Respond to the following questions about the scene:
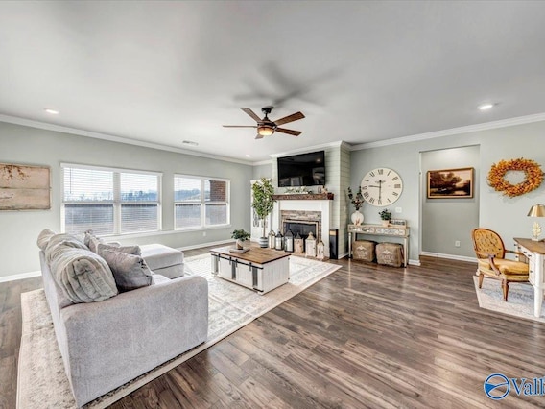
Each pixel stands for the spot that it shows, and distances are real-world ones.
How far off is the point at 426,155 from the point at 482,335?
4440 millimetres

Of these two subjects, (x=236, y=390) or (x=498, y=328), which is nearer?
(x=236, y=390)

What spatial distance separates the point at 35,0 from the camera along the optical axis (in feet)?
5.29

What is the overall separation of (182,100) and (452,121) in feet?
14.6

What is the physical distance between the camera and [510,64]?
89.0 inches

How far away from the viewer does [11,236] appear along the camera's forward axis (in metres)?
3.96

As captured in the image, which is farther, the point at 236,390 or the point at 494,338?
the point at 494,338

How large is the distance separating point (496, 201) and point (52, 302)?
6477mm

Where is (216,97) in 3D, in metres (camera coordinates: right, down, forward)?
(-0.75, -1.43, 3.06)

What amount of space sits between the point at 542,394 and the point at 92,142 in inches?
275

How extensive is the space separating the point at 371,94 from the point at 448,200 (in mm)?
3949

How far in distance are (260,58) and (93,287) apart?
238 centimetres

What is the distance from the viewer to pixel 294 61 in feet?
7.39

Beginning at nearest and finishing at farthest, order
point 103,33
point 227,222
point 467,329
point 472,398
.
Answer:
point 472,398 → point 103,33 → point 467,329 → point 227,222

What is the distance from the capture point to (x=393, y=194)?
199 inches

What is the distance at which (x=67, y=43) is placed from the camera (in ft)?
6.72

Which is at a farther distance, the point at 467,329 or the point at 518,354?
the point at 467,329

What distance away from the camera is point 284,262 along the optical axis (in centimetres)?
363

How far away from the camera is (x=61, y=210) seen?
442cm

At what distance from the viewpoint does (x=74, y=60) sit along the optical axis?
90.8 inches

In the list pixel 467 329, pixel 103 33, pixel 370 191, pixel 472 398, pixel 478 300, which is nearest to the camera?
pixel 472 398

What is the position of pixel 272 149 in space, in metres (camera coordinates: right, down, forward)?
(0.00, -1.45, 5.99)

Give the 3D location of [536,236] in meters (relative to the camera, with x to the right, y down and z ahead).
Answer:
(3.92, 0.48, 3.30)
